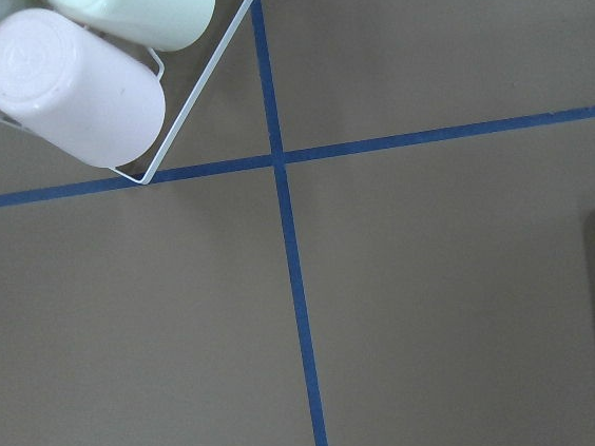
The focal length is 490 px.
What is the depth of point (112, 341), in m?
0.403
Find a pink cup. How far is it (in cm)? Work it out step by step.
Location: (90, 99)
Edges: (43, 137), (100, 40)
Span in pixels = √((100 - 43)² + (137 - 40)²) = 113 px
True span ≈ 6.2 cm
Distance = focal length × true span / span in pixels = 490 × 6.2 / 113 = 26.9 cm
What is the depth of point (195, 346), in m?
0.404
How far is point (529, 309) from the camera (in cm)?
41.0
